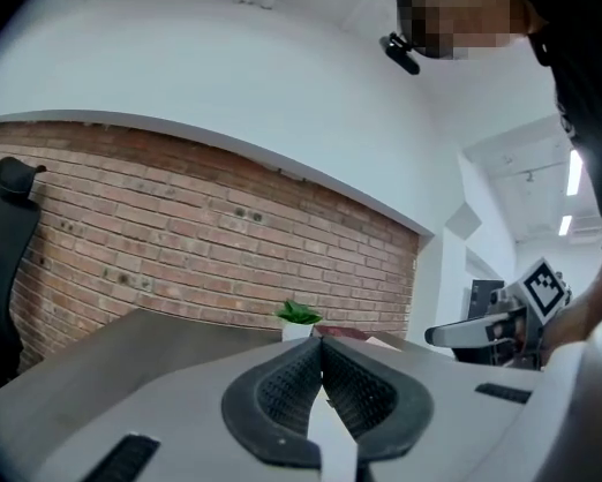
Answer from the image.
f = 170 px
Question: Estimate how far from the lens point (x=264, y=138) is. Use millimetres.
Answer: Around 626 millimeters.

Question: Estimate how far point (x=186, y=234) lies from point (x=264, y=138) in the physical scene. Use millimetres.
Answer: Around 467 millimeters.

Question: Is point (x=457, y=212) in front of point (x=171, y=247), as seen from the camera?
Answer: Nope.

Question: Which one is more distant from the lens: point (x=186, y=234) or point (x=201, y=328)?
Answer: Point (x=186, y=234).

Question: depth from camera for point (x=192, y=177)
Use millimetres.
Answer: Around 646 millimeters.

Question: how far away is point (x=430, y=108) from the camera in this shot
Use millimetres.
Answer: Around 1260 millimeters.

